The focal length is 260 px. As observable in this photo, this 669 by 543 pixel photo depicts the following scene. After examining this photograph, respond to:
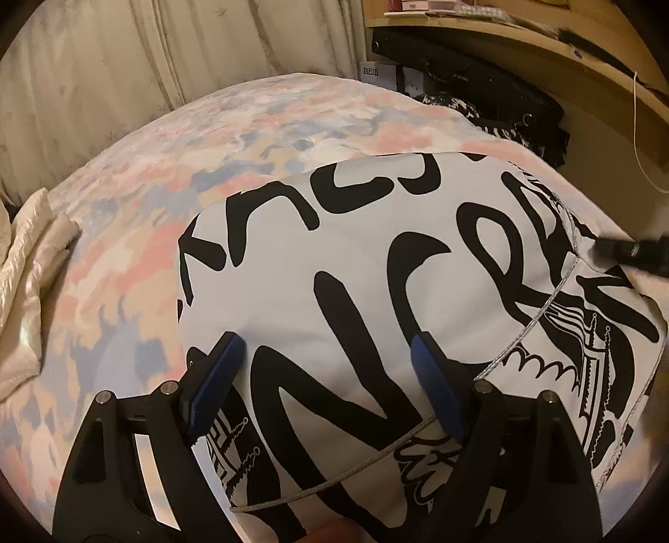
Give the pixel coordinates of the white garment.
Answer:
(356, 267)

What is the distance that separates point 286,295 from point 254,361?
0.036m

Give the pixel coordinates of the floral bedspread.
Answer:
(167, 176)

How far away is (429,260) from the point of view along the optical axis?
0.441ft

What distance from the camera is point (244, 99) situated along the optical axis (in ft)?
2.052

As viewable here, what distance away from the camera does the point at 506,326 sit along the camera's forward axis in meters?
0.121

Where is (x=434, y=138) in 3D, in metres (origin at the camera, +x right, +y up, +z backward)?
(0.162, 0.204, -0.352)

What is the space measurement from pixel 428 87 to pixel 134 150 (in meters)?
1.065

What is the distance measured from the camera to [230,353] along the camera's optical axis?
0.101m

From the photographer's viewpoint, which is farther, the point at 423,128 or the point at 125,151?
the point at 125,151

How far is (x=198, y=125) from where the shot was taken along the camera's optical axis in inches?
20.94

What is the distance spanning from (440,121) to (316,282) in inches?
17.20

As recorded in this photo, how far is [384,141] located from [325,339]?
0.331 meters

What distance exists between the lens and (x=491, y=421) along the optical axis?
0.178 feet

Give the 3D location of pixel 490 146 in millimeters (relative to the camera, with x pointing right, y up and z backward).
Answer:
(258, 197, -332)

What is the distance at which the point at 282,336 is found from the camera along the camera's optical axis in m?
0.117

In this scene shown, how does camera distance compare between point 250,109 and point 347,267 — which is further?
point 250,109

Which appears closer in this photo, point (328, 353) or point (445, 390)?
point (445, 390)

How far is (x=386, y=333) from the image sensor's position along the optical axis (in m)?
0.117
